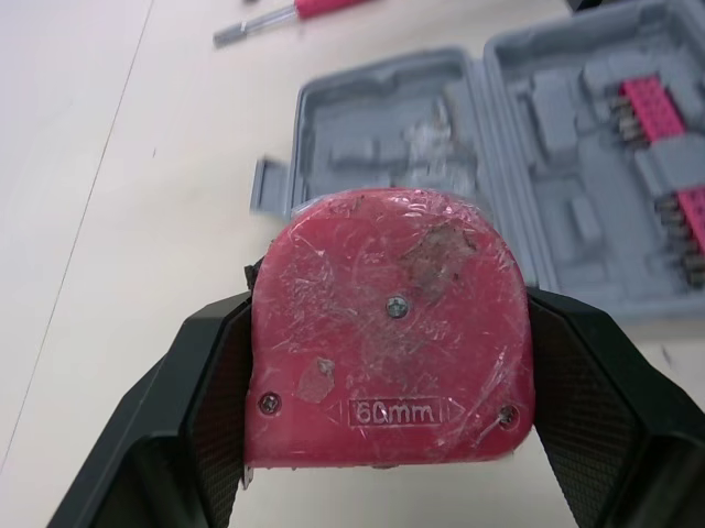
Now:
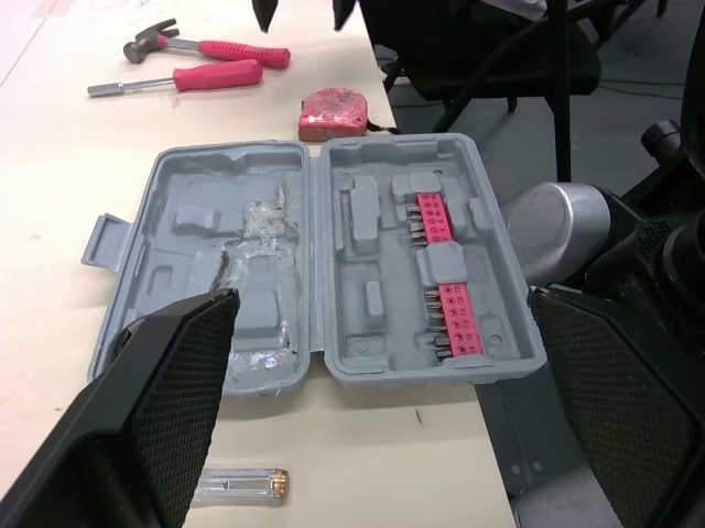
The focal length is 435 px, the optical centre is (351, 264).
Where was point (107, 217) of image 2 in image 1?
[265, 161]
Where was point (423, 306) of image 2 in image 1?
[654, 220]
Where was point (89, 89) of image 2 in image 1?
[215, 36]
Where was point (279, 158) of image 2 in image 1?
[432, 70]
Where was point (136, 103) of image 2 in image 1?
[261, 43]
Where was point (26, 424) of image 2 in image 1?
hidden
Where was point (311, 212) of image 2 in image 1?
[485, 125]
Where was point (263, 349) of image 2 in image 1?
hidden
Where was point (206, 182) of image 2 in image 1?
[354, 110]
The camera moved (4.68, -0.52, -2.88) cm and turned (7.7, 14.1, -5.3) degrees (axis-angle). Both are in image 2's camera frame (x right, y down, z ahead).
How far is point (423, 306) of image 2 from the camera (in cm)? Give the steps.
Same point in image 1: (654, 220)
Lens distortion: small
Corrected for the turn = (654, 220) rotated by (-7.7, -14.1, 5.3) degrees = (516, 301)
Parallax in x = 516 - 423 = 93 px
Pixels from centre = 516 - 351 = 165 px
Depth = (focal length * move right - pixels from centre * move ahead) / parallax = (435 * 4.68 - 165 * (-2.88)) / 93 = (2035.8 - (-475.2)) / 93 = 2511 / 93 = 27.0 cm
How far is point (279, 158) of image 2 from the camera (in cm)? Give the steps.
Same point in image 1: (432, 70)
Lens distortion: small
Corrected for the turn = (432, 70) rotated by (-7.7, -14.1, 5.3) degrees = (337, 142)
Parallax in x = 337 - 279 = 58 px
Pixels from centre = 337 - 351 = -14 px
Depth = (focal length * move right - pixels from centre * move ahead) / parallax = (435 * 4.68 - (-14) * (-2.88)) / 58 = (2035.8 - 40.32) / 58 = 1995.48 / 58 = 34.4 cm
